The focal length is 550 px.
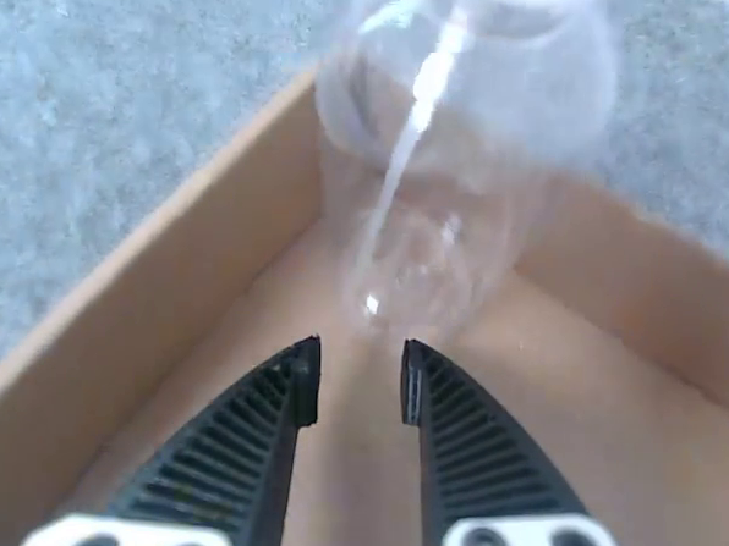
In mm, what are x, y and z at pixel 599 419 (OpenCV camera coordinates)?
(77, 48, 178)

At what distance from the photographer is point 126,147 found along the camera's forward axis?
0.219 metres

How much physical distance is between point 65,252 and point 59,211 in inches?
0.68

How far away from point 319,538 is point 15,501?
0.082 metres

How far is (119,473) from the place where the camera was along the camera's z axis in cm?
16.9

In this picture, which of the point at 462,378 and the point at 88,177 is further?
the point at 88,177

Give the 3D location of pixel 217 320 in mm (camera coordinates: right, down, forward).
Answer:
(-49, 16, 185)

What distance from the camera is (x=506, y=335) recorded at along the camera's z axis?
18.7 centimetres

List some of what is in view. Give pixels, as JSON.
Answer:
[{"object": "capped bottle", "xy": [469, 145]}]

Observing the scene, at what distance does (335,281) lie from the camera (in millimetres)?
196

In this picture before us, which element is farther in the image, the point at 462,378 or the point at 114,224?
the point at 114,224

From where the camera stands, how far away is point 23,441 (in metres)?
0.131

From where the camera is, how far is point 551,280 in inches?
7.36

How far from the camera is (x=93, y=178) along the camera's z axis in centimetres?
21.3

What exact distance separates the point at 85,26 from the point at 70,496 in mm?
191

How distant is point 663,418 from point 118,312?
16.8 centimetres

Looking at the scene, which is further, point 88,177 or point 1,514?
point 88,177

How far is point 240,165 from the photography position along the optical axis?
0.144 m
